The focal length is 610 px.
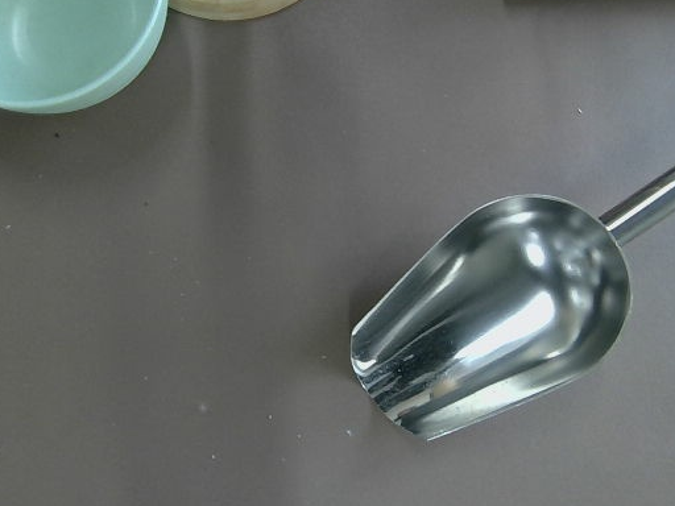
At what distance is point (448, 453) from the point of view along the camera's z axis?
33.3cm

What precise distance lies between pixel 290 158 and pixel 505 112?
0.127m

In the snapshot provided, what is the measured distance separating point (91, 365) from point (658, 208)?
0.308 metres

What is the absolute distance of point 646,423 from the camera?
0.333 m

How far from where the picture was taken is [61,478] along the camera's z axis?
0.334 m

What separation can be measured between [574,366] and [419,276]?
89 millimetres

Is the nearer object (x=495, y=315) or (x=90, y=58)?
(x=495, y=315)

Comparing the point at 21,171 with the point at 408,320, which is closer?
the point at 408,320

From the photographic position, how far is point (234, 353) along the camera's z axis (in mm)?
339

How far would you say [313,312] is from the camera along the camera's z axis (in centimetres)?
34.1

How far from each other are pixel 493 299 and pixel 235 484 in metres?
0.172

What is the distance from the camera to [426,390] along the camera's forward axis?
321mm

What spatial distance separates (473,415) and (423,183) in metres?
0.130

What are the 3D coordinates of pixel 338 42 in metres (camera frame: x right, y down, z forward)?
(0.000, -0.122, 0.355)

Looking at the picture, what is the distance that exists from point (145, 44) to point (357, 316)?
178 millimetres

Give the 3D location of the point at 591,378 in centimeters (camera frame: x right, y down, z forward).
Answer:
(14.1, 7.0, 33.5)

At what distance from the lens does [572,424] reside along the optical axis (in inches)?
13.11

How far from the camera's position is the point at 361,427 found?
0.334 metres

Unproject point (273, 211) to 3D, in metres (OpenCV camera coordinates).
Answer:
(-0.036, -0.024, 0.346)

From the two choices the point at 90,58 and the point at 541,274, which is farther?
the point at 90,58

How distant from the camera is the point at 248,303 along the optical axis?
34.1 centimetres
